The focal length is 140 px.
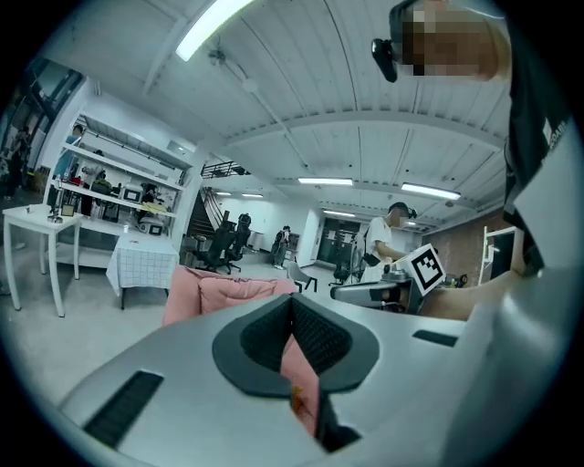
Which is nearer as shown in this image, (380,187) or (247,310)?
(247,310)

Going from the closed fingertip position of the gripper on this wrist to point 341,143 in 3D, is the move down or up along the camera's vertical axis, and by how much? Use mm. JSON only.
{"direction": "up", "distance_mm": 1421}

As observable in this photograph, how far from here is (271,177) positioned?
3.727 m

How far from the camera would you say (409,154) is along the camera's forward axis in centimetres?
155.1

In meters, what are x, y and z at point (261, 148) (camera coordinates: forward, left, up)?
(2.499, 0.607, 1.649)

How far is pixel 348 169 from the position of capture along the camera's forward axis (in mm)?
2544

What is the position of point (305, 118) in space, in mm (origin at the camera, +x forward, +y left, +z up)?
(1534, -184, 1499)

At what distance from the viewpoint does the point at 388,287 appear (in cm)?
18.1

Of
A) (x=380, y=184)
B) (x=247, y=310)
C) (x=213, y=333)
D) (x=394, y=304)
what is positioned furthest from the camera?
(x=380, y=184)

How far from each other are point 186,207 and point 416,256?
266.5 centimetres

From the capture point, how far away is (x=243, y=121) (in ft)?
5.974

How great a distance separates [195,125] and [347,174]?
310.1 centimetres

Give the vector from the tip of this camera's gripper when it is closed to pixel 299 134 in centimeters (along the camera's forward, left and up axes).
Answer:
(181.7, -12.3, 157.3)

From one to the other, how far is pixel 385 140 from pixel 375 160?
0.494 m

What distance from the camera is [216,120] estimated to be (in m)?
1.808

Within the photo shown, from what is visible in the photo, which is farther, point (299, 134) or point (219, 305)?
point (299, 134)

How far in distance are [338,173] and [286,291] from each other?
2.832 m

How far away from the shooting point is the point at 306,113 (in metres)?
1.492

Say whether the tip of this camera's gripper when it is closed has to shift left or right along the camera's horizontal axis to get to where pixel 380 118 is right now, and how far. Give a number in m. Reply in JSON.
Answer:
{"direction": "right", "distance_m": 0.976}

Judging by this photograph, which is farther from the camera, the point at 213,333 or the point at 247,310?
the point at 247,310

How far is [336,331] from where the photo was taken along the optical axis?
0.063 meters

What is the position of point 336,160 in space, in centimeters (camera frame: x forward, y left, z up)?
(238.9, -85.3, 131.4)

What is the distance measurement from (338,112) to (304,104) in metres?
0.431

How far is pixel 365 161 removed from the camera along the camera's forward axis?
2148 millimetres

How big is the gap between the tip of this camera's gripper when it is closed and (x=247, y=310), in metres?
0.048

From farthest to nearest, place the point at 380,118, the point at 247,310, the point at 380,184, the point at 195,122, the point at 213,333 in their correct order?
the point at 380,184 > the point at 195,122 > the point at 380,118 > the point at 247,310 > the point at 213,333

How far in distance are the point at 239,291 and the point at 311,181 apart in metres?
2.548
